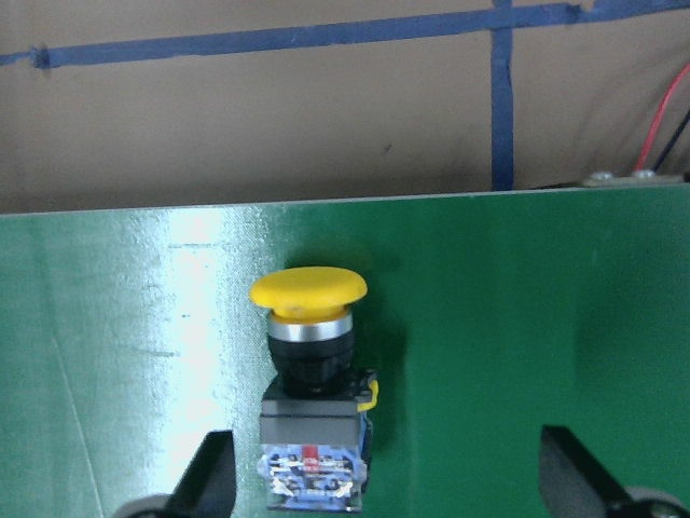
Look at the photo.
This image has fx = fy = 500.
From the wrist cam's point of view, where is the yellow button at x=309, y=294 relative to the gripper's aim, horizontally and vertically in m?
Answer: 0.024 m to the left and 0.045 m up
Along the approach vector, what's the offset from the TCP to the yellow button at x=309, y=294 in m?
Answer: 0.010 m
